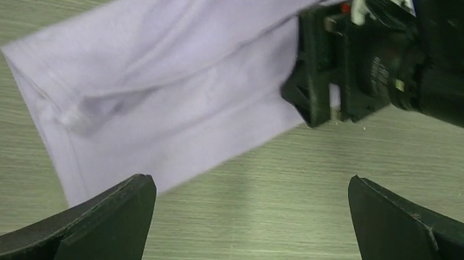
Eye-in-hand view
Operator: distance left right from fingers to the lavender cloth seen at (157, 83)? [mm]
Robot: left: 100 millimetres
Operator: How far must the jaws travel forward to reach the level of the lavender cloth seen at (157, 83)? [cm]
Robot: 19.1 centimetres
